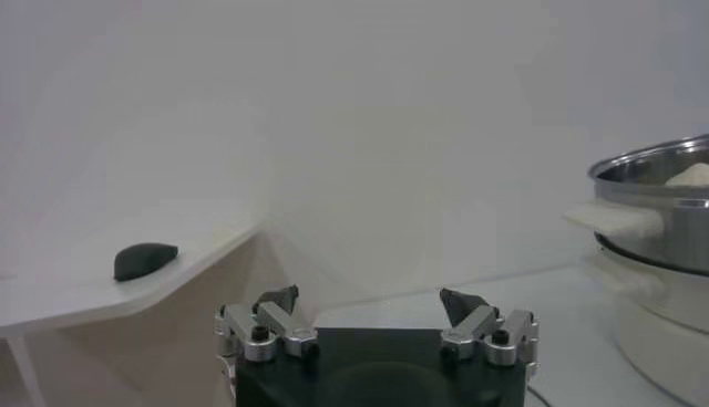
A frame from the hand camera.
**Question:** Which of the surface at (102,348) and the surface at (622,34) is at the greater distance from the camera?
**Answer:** The surface at (102,348)

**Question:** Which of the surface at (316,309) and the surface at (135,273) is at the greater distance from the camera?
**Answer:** The surface at (316,309)

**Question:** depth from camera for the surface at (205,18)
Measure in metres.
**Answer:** Roughly 0.643 metres

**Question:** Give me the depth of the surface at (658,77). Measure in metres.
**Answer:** Roughly 0.582 metres

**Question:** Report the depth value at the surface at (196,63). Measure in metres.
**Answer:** Roughly 0.663 metres

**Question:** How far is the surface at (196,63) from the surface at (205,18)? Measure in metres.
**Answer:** Roughly 0.080 metres

